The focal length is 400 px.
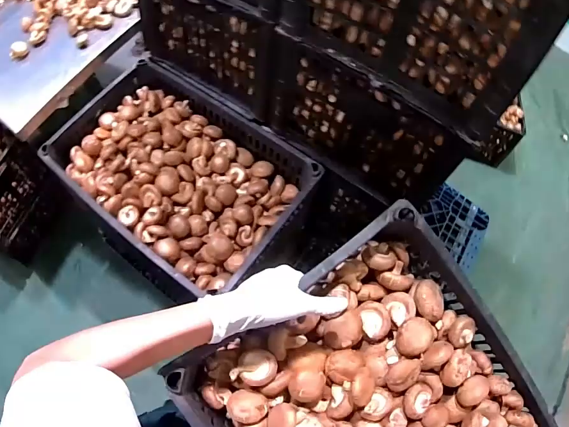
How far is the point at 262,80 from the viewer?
2.435ft

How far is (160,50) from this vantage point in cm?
85.9

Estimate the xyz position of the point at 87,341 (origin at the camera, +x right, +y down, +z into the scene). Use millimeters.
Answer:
(-186, 129, 335)

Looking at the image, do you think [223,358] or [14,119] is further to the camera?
[14,119]

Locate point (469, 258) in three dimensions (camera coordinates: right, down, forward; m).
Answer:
(0.712, 0.184, 1.381)

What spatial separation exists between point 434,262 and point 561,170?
1.70 m

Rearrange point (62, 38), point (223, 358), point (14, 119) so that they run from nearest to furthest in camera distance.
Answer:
point (223, 358)
point (14, 119)
point (62, 38)

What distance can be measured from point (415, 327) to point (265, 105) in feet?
1.74

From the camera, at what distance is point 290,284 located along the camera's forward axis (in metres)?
0.44

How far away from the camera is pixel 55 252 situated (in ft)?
4.34

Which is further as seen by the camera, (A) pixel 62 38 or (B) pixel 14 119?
(A) pixel 62 38

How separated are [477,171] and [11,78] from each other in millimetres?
1826

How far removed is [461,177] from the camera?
1.68m

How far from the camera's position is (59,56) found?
0.79 meters

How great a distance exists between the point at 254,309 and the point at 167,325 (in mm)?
90

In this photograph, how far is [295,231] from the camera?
1113mm

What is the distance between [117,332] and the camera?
0.35 meters

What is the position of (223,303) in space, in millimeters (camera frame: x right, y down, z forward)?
(-61, 92, 391)

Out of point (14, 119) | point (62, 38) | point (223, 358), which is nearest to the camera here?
point (223, 358)

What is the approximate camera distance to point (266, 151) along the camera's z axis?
0.89 metres

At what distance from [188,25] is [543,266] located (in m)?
1.69

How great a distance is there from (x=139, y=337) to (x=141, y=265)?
3.157 ft
